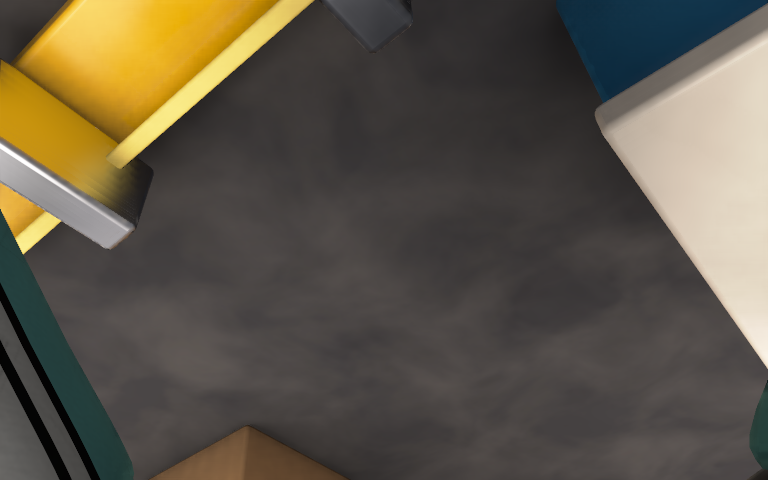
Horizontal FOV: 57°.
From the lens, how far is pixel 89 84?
0.178m

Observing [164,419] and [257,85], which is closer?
[257,85]

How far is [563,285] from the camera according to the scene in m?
0.259

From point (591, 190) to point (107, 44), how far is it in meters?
0.150

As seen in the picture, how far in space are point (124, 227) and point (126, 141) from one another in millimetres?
22

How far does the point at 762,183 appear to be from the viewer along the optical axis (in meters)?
0.139

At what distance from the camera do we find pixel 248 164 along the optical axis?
0.216 m

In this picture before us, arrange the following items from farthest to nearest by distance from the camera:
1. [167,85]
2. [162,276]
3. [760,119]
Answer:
[162,276], [167,85], [760,119]

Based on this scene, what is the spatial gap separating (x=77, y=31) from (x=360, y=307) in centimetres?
13.7

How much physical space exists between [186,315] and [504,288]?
0.389 feet

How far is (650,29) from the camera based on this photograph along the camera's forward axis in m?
0.150

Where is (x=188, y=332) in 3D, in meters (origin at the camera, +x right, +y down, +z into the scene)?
(-0.075, 0.035, 0.269)

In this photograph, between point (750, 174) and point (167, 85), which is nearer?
point (750, 174)

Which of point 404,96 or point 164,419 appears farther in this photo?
point 164,419

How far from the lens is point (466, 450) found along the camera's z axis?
0.336 meters

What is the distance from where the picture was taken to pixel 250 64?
193 mm

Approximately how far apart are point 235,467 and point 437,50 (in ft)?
0.653

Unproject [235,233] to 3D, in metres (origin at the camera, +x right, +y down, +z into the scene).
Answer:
(-0.050, -0.002, 0.235)

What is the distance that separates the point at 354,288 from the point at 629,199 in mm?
100

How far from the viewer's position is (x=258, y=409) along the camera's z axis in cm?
30.6

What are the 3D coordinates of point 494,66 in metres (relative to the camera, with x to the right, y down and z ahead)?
(0.031, -0.048, 0.196)

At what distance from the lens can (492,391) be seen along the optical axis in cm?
30.3

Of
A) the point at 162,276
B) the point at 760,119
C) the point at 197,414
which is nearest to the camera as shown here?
the point at 760,119
